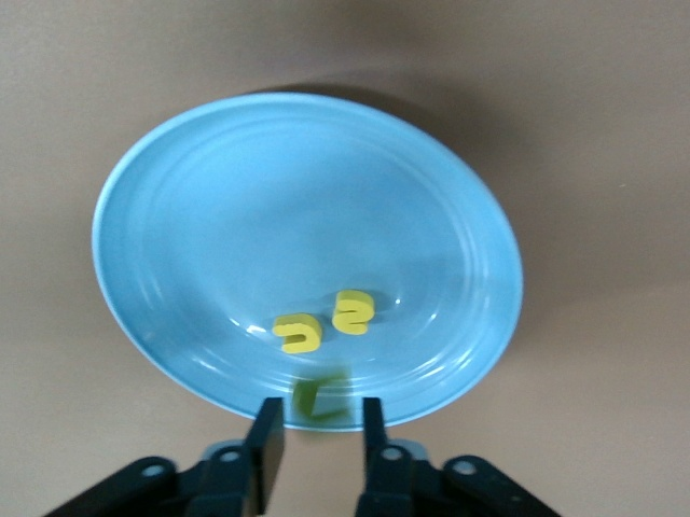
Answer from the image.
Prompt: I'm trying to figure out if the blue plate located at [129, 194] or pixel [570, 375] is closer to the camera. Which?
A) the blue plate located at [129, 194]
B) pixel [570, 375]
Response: A)

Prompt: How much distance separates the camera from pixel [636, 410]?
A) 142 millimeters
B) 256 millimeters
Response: B)

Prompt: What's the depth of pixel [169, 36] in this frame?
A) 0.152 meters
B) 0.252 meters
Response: A)

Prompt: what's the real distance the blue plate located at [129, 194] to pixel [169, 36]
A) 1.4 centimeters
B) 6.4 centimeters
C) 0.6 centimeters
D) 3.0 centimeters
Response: B)

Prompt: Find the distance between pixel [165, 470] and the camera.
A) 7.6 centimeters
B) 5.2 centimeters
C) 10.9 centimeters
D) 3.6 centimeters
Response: C)

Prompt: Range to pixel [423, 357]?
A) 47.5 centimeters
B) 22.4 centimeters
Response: B)

